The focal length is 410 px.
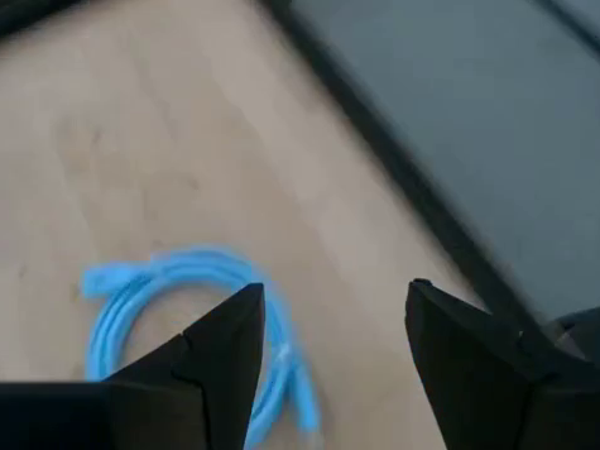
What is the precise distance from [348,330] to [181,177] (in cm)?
16.4

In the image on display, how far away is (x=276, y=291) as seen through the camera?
0.875 feet

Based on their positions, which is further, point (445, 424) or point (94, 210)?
point (94, 210)

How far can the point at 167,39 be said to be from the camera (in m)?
0.353

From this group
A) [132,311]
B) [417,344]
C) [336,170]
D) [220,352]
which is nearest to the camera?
[220,352]

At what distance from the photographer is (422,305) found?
9.3 cm

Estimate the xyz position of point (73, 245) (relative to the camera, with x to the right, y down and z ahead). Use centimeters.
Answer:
(-16.5, 1.5, 29.2)

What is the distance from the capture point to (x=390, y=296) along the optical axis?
0.849 ft

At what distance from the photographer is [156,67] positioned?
34.3cm

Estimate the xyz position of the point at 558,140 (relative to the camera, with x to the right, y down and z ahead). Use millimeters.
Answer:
(537, -174, 848)

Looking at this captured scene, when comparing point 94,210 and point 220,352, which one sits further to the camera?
point 94,210

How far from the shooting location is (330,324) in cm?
25.6

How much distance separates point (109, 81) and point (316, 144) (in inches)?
7.46

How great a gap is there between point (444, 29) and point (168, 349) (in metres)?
1.090

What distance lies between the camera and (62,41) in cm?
36.3

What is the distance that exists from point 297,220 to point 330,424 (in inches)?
5.09

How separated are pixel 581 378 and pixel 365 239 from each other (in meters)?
0.216

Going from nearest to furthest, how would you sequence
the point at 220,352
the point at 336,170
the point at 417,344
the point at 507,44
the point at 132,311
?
the point at 220,352, the point at 417,344, the point at 132,311, the point at 336,170, the point at 507,44

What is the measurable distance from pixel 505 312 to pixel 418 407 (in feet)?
0.251

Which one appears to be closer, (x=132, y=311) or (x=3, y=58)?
(x=132, y=311)

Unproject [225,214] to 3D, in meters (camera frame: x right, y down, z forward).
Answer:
(-0.053, -0.008, 0.290)

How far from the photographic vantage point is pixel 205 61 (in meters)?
0.340

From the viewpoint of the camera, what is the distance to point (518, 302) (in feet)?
0.794
